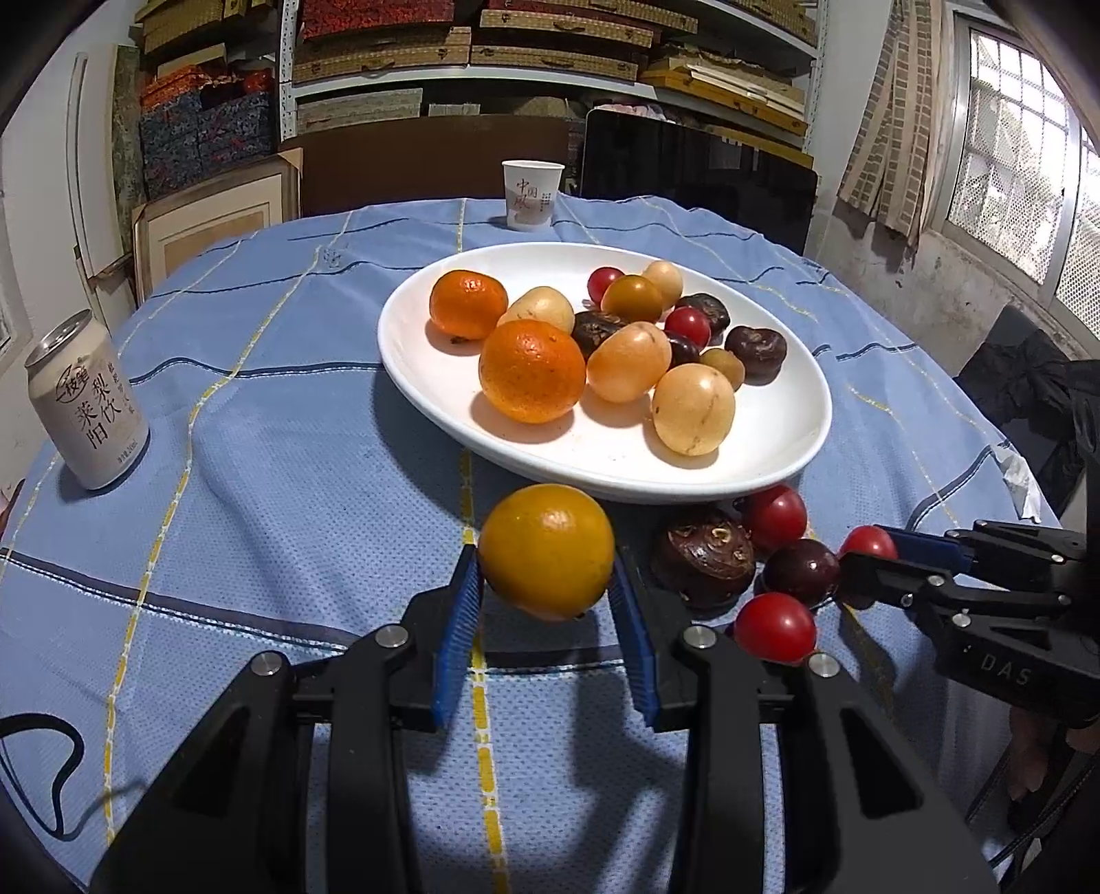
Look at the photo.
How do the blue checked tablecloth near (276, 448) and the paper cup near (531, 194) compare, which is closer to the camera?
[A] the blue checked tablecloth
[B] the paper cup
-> A
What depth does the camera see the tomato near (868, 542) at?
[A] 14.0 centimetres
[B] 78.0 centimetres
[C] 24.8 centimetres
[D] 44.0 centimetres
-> A
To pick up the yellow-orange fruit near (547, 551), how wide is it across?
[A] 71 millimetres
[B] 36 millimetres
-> B
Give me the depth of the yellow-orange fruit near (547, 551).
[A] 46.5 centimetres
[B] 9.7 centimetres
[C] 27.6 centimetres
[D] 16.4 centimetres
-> B
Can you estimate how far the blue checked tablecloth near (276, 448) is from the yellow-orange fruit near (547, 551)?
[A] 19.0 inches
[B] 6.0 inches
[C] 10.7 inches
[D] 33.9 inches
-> B
